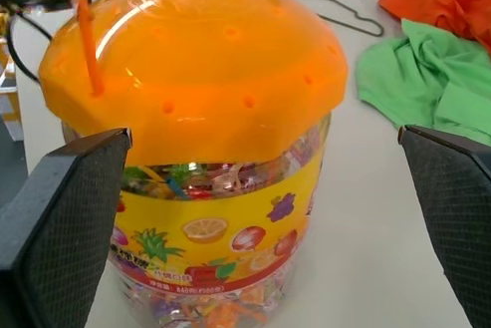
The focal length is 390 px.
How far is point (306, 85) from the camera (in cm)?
16.4
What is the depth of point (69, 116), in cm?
16.2
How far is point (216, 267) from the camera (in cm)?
20.2
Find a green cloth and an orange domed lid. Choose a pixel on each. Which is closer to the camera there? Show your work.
Green cloth: at (432, 79), depth ~ 52.5 cm
Orange domed lid: at (220, 69), depth ~ 15.4 cm
Comparison: 15.4 < 52.5
Closer: orange domed lid
